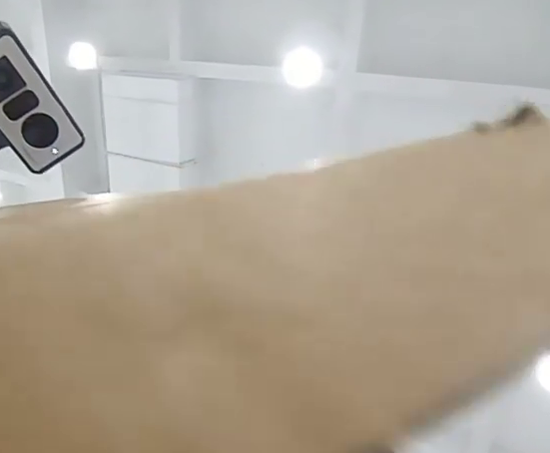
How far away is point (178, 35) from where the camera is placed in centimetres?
599.2

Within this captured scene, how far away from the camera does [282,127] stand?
5.878 metres

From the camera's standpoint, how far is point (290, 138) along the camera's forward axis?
19.282 ft

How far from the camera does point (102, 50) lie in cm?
635.1

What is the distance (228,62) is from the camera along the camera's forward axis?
5.910 meters

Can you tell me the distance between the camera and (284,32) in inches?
221.47

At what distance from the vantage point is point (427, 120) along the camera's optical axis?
5.472 meters

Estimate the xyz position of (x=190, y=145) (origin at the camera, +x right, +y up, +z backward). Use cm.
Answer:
(-111.0, 106.7, -628.7)

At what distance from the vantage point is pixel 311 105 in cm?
572.7

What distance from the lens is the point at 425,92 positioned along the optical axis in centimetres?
541.8

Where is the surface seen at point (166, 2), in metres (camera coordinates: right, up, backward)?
(-1.346, 2.791, -5.963)

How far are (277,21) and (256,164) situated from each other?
64.39 inches

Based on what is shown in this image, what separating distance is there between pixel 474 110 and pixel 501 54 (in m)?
0.578

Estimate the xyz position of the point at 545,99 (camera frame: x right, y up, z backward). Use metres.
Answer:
(2.667, 1.256, -5.174)
